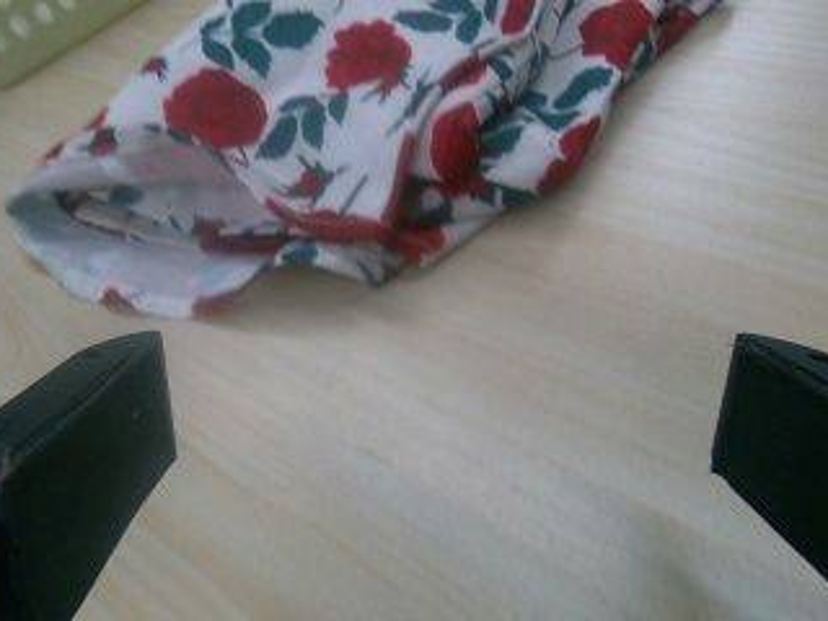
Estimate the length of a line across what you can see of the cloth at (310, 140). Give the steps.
True span ≈ 20.0 cm
Opposite edges: (15, 192), (620, 87)
Span in the image = √((620 - 15)² + (192 - 87)²) = 614 px
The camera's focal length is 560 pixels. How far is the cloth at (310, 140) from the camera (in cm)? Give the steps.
Distance from the camera = focal length × true span / span in the image = 560 × 20.0 / 614 = 18.2 cm
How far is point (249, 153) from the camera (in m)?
0.197
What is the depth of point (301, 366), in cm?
15.5
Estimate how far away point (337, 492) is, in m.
0.130
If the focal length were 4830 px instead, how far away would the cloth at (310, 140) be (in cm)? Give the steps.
Distance from the camera = focal length × true span / span in the image = 4830 × 20.0 / 614 = 157.3 cm
